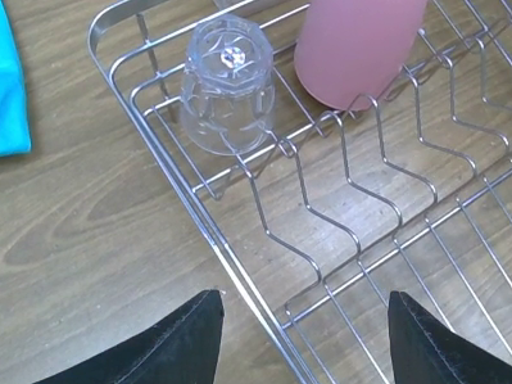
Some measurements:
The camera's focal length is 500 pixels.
Based on the image, should the gripper go left or right to retreat from the pink cup @ (366,12)?
[A] left [B] right
[A] left
Would the fingertips undershoot the pink cup @ (366,12) if the gripper advanced 8 cm?
[A] Yes [B] No
[A] Yes
